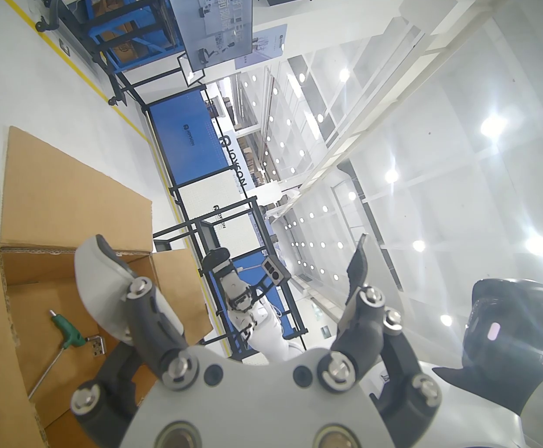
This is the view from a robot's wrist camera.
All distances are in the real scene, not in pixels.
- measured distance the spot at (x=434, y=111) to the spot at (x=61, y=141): 5.89 meters
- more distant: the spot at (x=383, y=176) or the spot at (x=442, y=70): the spot at (x=383, y=176)
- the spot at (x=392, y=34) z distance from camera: 3.89 meters
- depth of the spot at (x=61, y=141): 1.28 meters
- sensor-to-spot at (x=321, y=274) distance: 6.58 meters
